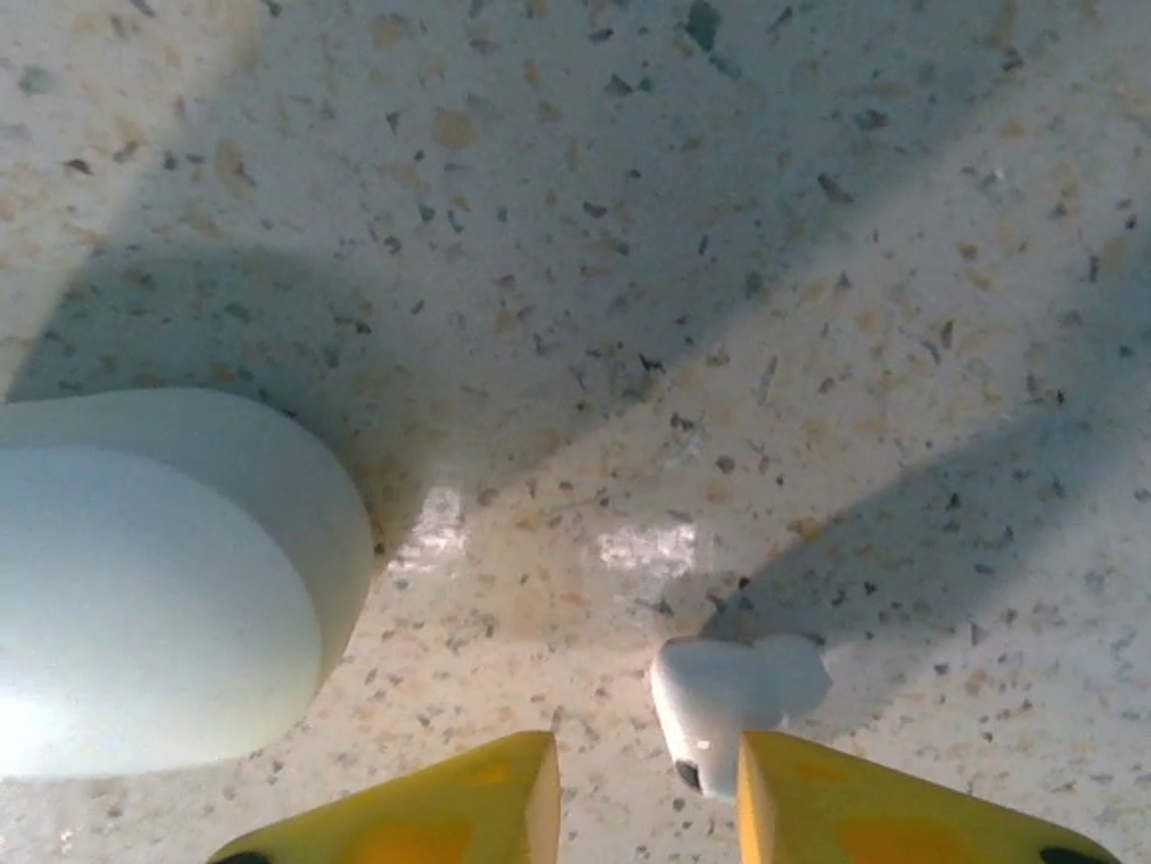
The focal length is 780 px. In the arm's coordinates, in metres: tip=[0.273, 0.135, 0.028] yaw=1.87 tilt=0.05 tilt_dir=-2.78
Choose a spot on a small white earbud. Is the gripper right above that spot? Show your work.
Small white earbud: at (728, 706)
Where the gripper would land: (647, 710)
Error right in the picture ≈ 0.010 m
Error up in the picture ≈ 0.002 m
Picture right, in the arm's axes = (cos(yaw), sin(yaw)) = (cos(1.87), sin(1.87)) = (-0.295, 0.956)
Picture up, in the arm's axes = (-sin(yaw), cos(yaw)) = (-0.956, -0.295)
Move = error right × picture right + error up × picture up = 0.010 × (-0.295, 0.956) + 0.002 × (-0.956, -0.295) = (-0.005, 0.009) m
Goal = tip + move = (0.273, 0.135) + (-0.005, 0.009) = (0.268, 0.144) m
Length of the move = √((-0.005)² + 0.009²) = 0.010 m
Lined up (within 0.02 m)? 0.010 < 0.02, so yes
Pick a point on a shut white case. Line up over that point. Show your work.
Shut white case: at (161, 597)
Where the gripper would land: (647, 710)
Error right in the picture ≈ -0.046 m
Error up in the picture ≈ 0.030 m
Picture right, in the arm's axes = (cos(yaw), sin(yaw)) = (cos(1.87), sin(1.87)) = (-0.295, 0.956)
Picture up, in the arm's axes = (-sin(yaw), cos(yaw)) = (-0.956, -0.295)
Move = error right × picture right + error up × picture up = -0.046 × (-0.295, 0.956) + 0.030 × (-0.956, -0.295) = (-0.015, -0.053) m
Goal = tip + move = (0.273, 0.135) + (-0.015, -0.053) = (0.258, 0.082) m
Length of the move = √((-0.015)² + (-0.053)²) = 0.055 m
Lined up already (within 0.02 m)? 0.055 ≥ 0.02, so no
